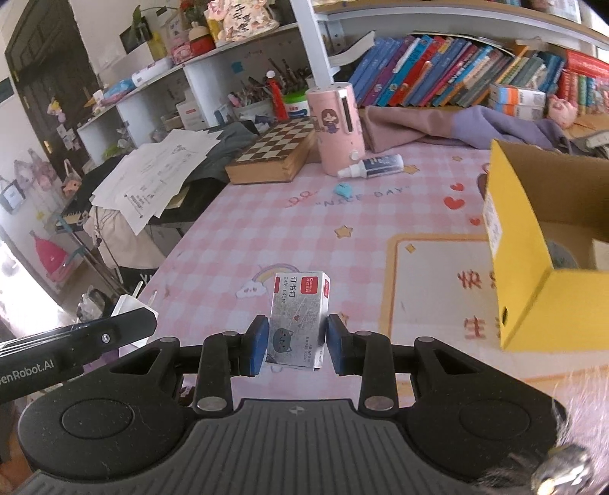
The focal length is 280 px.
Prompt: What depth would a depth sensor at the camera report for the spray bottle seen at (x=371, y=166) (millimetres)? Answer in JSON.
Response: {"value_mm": 456}

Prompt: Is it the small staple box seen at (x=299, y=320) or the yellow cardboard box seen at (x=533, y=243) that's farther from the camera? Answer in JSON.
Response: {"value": "yellow cardboard box"}

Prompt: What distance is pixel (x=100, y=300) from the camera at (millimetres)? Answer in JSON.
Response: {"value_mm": 1138}

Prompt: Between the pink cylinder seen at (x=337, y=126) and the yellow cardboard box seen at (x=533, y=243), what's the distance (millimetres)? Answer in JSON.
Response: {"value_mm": 359}

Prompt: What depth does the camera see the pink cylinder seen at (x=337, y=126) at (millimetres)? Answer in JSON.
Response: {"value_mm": 435}

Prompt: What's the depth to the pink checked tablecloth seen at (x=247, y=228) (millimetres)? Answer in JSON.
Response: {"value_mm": 460}

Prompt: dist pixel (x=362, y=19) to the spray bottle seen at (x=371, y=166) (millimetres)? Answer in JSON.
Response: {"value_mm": 569}

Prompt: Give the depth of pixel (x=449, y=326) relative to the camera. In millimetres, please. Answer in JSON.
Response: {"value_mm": 248}

